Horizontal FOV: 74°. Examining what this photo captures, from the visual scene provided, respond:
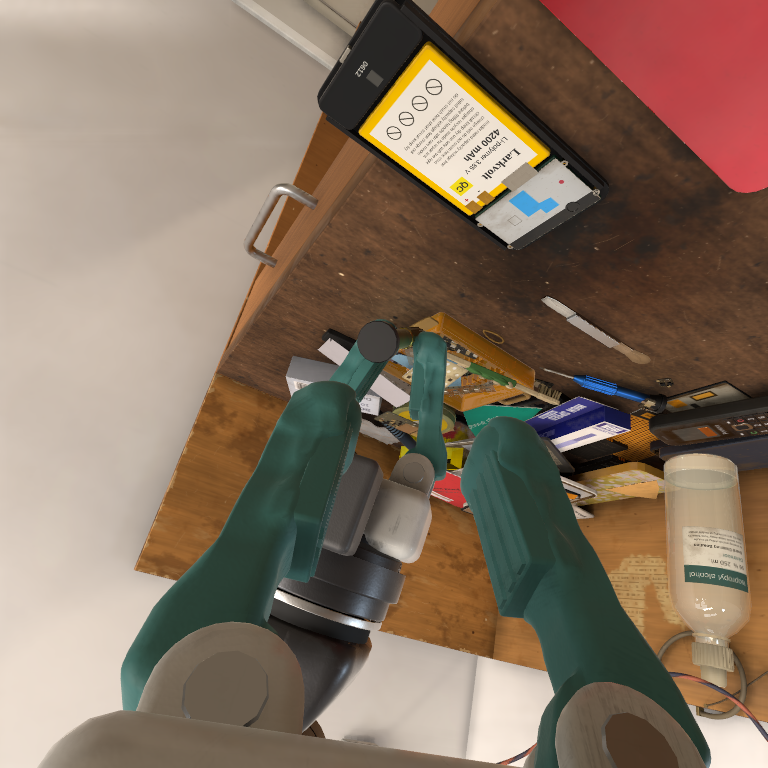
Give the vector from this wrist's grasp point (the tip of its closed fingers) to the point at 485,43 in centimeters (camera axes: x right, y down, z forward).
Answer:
(3.8, -16.4, 10.4)

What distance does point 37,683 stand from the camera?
498 millimetres

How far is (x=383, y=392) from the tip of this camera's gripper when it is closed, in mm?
390

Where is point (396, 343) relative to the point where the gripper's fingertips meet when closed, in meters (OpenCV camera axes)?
(-0.002, -0.029, 0.079)

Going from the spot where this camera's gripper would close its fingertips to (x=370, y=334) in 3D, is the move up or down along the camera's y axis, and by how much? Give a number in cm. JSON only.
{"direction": "up", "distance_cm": 3.3}

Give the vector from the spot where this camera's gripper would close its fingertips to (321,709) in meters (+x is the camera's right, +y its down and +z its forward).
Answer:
(-0.029, 0.100, 0.056)

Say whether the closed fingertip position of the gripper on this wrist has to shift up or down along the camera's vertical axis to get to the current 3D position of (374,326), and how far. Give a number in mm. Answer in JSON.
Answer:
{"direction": "up", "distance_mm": 36}

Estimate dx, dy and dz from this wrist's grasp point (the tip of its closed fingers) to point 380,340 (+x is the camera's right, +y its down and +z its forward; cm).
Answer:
(-0.8, -3.1, 8.1)

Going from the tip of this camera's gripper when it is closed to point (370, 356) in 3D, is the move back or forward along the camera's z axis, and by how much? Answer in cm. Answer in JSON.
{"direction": "forward", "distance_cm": 8.2}

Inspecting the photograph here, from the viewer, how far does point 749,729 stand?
44.7cm

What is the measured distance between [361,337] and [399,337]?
22mm

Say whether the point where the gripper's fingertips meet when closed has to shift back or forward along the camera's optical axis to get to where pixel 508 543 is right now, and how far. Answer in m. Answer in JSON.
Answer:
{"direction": "back", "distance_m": 0.028}

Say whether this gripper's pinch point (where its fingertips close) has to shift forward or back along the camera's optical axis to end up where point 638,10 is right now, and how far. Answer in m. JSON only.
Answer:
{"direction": "forward", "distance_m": 0.075}

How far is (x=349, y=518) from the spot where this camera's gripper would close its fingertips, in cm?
7.3

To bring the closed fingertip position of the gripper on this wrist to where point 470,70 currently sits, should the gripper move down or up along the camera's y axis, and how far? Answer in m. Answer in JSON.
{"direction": "up", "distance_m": 0.156}

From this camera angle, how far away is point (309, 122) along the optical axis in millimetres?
885

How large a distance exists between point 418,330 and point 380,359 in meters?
0.061

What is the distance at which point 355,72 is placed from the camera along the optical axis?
0.244 metres

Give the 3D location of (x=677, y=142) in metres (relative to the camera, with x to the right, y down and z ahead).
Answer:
(0.142, -0.117, 0.248)
